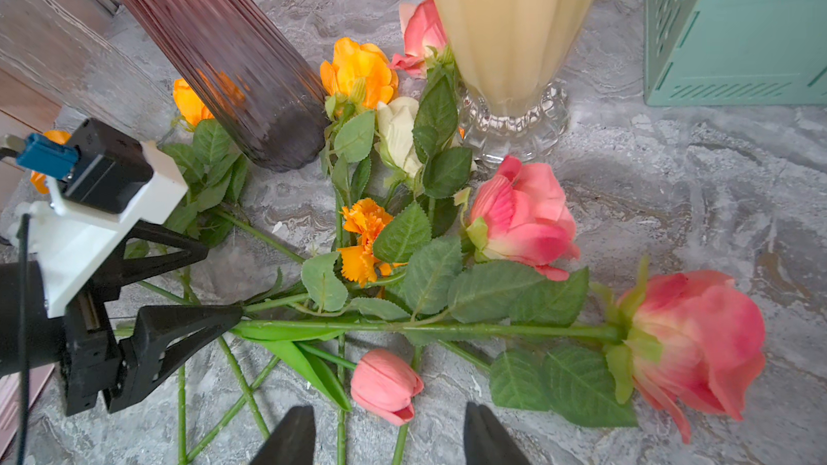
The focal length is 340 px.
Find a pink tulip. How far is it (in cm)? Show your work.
Pixel: (385, 383)
Edge pixels: (355, 369), (412, 399)
Span in the image = √((412 - 355)² + (399 - 369)²) = 64 px
Actual span ≈ 4.1 cm
Depth = focal length × actual span / span in the image = 340 × 4.1 / 64 = 21.8 cm
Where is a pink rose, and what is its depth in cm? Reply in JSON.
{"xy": [522, 225], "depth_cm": 18.9}
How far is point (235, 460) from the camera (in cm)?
26.8
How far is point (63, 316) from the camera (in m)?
0.192
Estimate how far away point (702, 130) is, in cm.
24.9
